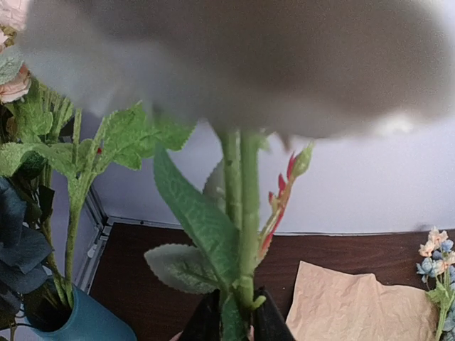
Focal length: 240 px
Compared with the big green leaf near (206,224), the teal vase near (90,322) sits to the left in the photo.
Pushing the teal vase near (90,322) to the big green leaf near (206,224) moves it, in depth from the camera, closer
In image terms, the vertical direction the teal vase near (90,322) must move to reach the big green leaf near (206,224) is up.
